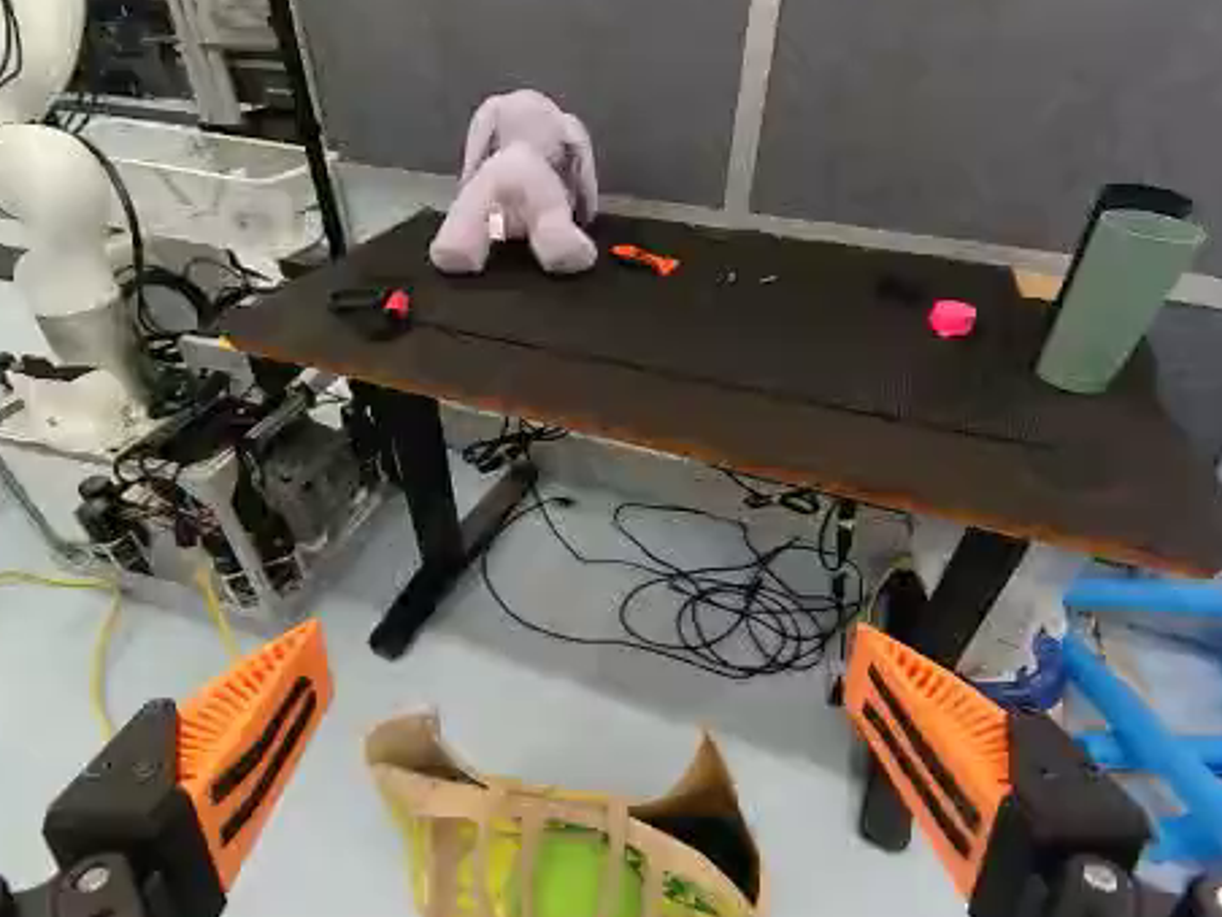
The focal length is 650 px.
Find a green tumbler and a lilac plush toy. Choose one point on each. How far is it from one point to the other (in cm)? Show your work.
Green tumbler: at (1139, 252), depth: about 60.2 cm
Lilac plush toy: at (525, 158), depth: about 90.8 cm
Gap in the image plane: about 66.1 cm
Depth gap = 90.8 - 60.2 = 30.6 cm
Straight-line distance = sqrt(gap in the image plane^2 + depth gap^2) = sqrt(66.1^2 + 30.6^2) = 72.8 cm
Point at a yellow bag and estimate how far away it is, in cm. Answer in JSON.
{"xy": [598, 888], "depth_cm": 78.4}
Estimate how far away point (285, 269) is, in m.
1.18
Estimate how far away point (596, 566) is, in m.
1.40
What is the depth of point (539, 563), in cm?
140.6
